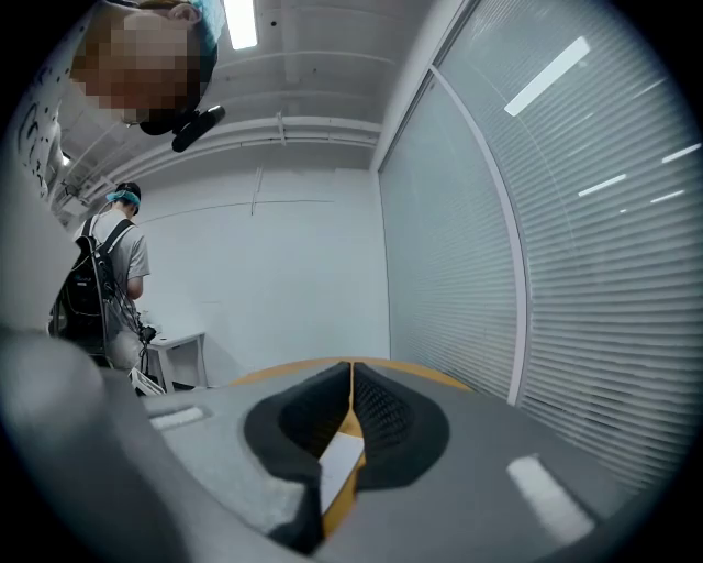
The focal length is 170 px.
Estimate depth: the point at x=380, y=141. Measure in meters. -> about 1.48 metres
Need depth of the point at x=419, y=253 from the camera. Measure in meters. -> about 0.99 metres
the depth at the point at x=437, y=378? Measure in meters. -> about 0.63 metres
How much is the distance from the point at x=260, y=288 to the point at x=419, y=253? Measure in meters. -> about 1.50 metres
